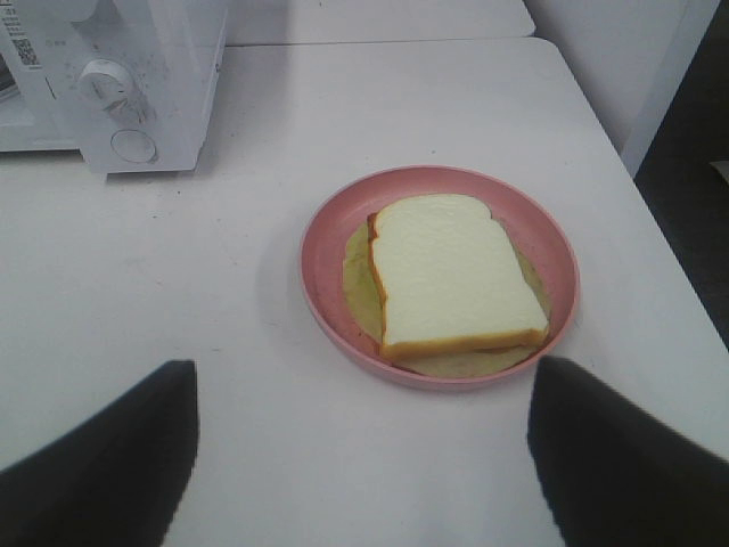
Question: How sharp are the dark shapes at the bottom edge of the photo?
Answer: Very blurry and out of focus

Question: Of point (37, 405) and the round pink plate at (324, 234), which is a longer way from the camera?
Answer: the round pink plate at (324, 234)

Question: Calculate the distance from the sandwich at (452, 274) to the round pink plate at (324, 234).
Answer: about 11.8cm

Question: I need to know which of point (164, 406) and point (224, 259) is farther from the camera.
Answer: point (224, 259)

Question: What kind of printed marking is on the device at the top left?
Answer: A square QR-style code

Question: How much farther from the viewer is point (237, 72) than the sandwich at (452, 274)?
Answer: about 26.0cm

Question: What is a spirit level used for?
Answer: It is used to check whether a surface is perfectly horizontal or vertical.

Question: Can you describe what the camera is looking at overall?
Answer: The view looks down on a pale work surface with a dish of food on it. Part of a light grey device stands at the top left, and dark, blurry gripper parts show along the bottom edge.

